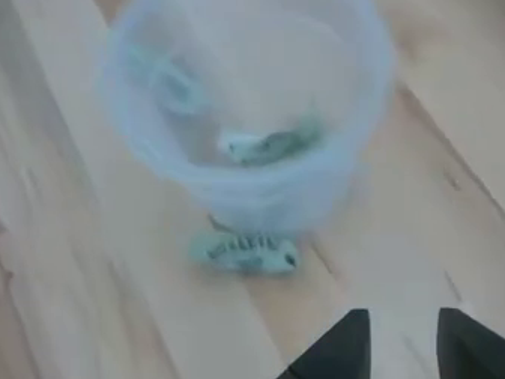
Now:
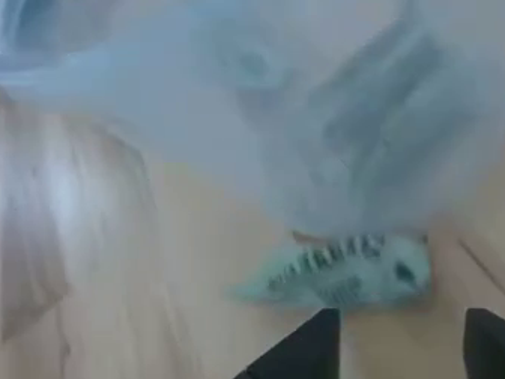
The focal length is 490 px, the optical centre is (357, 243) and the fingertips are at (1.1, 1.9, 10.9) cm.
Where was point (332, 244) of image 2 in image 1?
[249, 238]
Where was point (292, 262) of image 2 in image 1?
[223, 243]
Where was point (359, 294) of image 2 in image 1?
[262, 267]
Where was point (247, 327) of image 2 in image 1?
[180, 278]
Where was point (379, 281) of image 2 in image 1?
[275, 262]
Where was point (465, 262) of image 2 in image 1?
[314, 257]
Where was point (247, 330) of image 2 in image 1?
[180, 280]
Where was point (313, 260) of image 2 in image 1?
[238, 245]
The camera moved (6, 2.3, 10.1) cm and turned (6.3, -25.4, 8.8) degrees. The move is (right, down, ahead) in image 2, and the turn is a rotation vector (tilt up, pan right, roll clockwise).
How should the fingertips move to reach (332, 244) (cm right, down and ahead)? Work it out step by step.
In image 1: (249, 238)
Lens distortion: small
With the camera's turn undone = (249, 238) rotated by (-6.3, 25.4, -8.8) degrees = (474, 293)
Disparity in x = 474 - 332 = 142 px
Pixels from centre = 474 - 357 = 117 px
Depth = (focal length · move right - pixels from centre · move ahead) / disparity = (490 · 6 - 117 · 10.1) / 142 = (2940 - 1181.7) / 142 = 1758.3 / 142 = 12.4 cm
Right of the camera = (x - centre x) · depth / focal length = (332 - 357) · 12.4 / 490 = -0.6 cm
Down from the camera = (y - centre y) · depth / focal length = (244 - 243) · 12.4 / 490 = 0.0 cm
Offset = (right, down, depth) - fingertips = (-0.6, 0.0, 12.4) - (1.1, 1.9, 10.9) = (-1.7, -1.9, 1.5) cm
Would the fingertips close on that exact spot? no
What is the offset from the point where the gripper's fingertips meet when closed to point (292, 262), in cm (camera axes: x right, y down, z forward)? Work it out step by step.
In image 1: (223, 243)
Lens distortion: small
With the camera's turn undone = (223, 243) rotated by (-6.3, 25.4, -8.8) degrees = (449, 301)
Disparity in x = 449 - 292 = 157 px
Pixels from centre = 449 - 357 = 92 px
Depth = (focal length · move right - pixels from centre · move ahead) / disparity = (490 · 6 - 92 · 10.1) / 157 = (2940 - 929.2) / 157 = 2010.8 / 157 = 12.8 cm
Right of the camera = (x - centre x) · depth / focal length = (292 - 357) · 12.8 / 490 = -1.7 cm
Down from the camera = (y - centre y) · depth / focal length = (262 - 243) · 12.8 / 490 = 0.5 cm
Offset = (right, down, depth) - fingertips = (-1.7, 0.5, 12.8) - (1.1, 1.9, 10.9) = (-2.8, -1.4, 1.9) cm
Would the fingertips close on that exact spot? no
